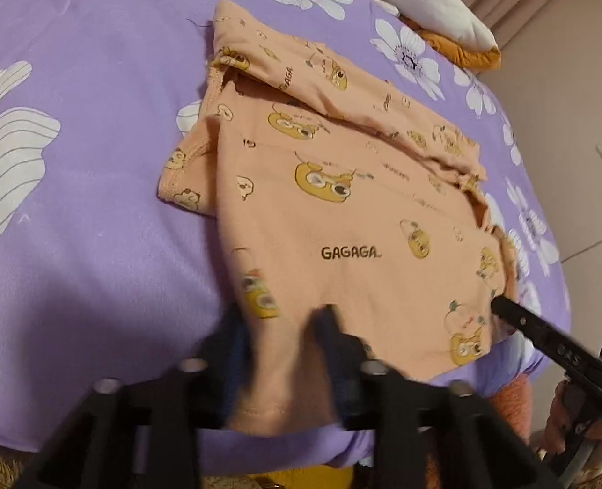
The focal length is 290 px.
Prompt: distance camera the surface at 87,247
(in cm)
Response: Somewhere near 9.0 cm.

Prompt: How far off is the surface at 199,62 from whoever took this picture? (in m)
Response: 0.178 m, roughly.

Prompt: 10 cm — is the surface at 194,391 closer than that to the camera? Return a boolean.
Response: true

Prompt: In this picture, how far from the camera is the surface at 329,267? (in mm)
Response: The surface at 329,267 sits about 131 mm away.

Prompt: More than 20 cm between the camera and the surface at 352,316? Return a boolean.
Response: false

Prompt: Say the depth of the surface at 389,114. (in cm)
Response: I'd estimate 26.8 cm.

